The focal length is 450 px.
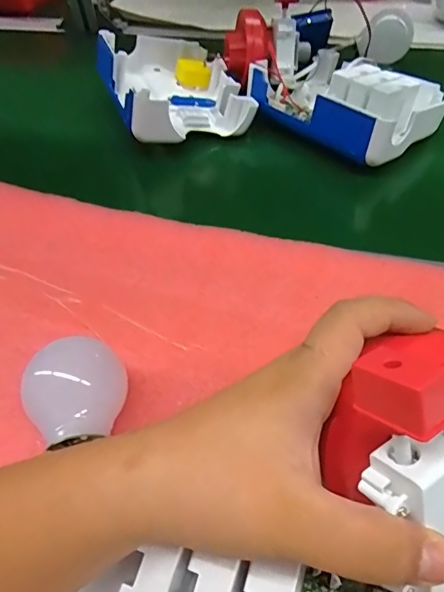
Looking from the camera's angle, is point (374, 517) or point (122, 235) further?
point (122, 235)

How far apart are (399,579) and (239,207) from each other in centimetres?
45.2

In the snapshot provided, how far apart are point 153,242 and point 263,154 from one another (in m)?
0.205

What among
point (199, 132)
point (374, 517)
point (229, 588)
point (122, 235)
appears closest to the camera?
point (374, 517)

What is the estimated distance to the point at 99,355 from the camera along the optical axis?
275 mm

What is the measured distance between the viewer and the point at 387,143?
418mm

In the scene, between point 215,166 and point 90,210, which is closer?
point 90,210

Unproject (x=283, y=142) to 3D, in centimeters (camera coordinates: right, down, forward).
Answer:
(6.9, -17.0, 50.1)

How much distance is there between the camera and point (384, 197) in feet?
1.590

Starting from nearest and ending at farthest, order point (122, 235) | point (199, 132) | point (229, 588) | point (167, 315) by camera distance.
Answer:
point (229, 588) < point (167, 315) < point (122, 235) < point (199, 132)

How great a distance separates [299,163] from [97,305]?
29.2 cm

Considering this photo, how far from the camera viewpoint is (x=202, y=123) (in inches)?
19.56

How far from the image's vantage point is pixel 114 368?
0.276 metres

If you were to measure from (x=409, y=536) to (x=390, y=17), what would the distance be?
2.012 feet

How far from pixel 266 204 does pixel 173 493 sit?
0.428 metres

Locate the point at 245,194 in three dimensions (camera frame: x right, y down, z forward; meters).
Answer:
(0.028, -0.120, 0.534)

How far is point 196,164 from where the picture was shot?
1.661 ft

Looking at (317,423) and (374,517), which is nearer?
(374,517)

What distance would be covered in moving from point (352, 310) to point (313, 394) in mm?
36

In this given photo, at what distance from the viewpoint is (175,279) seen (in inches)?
14.05

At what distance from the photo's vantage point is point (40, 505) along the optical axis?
0.538 feet

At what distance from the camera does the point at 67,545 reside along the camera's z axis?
16.1 cm

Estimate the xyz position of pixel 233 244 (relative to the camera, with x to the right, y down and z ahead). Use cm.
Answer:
(0.9, -4.2, 37.1)
